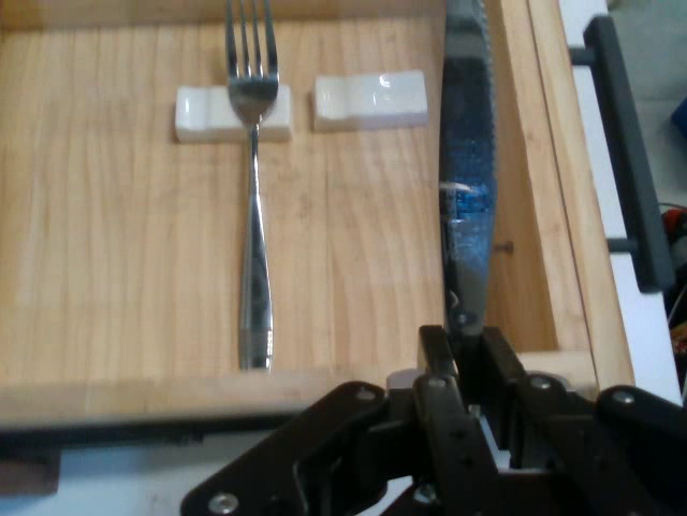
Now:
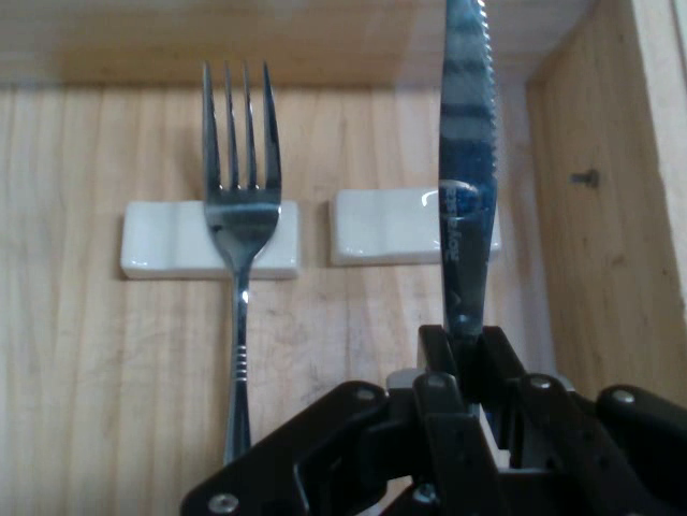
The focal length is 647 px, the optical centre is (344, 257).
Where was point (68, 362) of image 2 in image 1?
[141, 194]
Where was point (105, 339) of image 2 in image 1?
[165, 179]
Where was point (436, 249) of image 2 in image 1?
[384, 113]
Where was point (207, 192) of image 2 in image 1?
[230, 79]
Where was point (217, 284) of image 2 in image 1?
[238, 145]
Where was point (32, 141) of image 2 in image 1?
[112, 60]
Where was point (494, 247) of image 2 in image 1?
[424, 111]
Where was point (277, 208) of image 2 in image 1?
[276, 87]
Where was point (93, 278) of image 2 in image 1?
[156, 143]
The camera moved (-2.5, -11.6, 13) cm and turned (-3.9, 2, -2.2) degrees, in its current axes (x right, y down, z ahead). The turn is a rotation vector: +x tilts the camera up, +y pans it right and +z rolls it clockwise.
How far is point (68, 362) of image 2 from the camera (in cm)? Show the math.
Same point in image 1: (141, 194)
Lens distortion: small
With the camera's turn undone = (141, 194) rotated by (3.9, -2, 2.2) degrees = (117, 140)
Parallax in y = 140 - 362 = -222 px
Pixels from centre = 140 - 257 = -117 px
Depth = (focal length * move down - pixels from centre * move ahead) / parallax = (647 * (-11.6) - (-117) * 13) / (-222) = (-7505.2 - (-1521)) / (-222) = -5984.2 / (-222) = 27.0 cm
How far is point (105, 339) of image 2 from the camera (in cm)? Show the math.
Same point in image 1: (165, 179)
Lens distortion: small
With the camera's turn undone = (165, 179) rotated by (3.9, -2, 2.2) degrees = (142, 125)
Parallax in y = 125 - 339 = -214 px
Pixels from centre = 125 - 257 = -132 px
Depth = (focal length * move down - pixels from centre * move ahead) / parallax = (647 * (-11.6) - (-132) * 13) / (-214) = (-7505.2 - (-1716)) / (-214) = -5789.2 / (-214) = 27.1 cm
